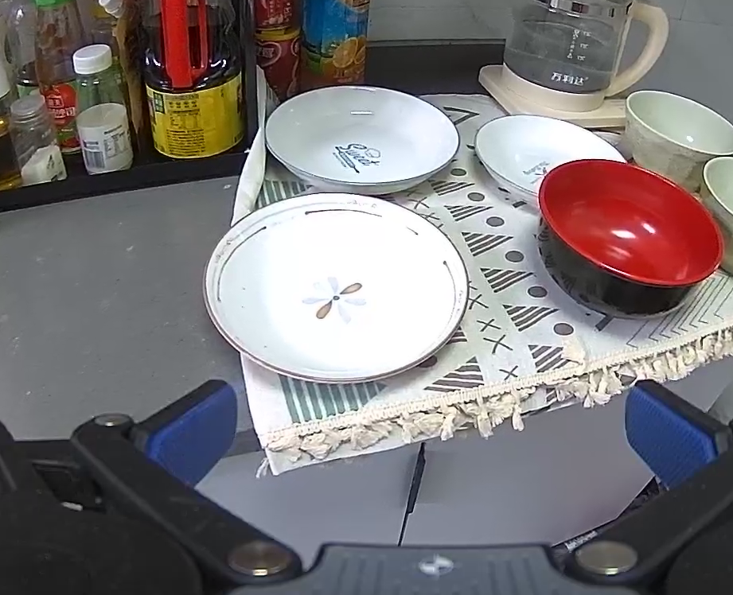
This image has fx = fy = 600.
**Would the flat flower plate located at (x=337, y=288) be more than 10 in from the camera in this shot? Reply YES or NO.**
YES

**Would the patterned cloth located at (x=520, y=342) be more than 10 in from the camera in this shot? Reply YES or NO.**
YES

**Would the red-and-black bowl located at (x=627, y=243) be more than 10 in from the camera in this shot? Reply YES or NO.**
YES

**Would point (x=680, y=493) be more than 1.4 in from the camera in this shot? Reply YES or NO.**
YES

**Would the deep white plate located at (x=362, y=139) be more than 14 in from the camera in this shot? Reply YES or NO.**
YES

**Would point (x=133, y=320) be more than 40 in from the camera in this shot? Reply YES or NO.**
NO

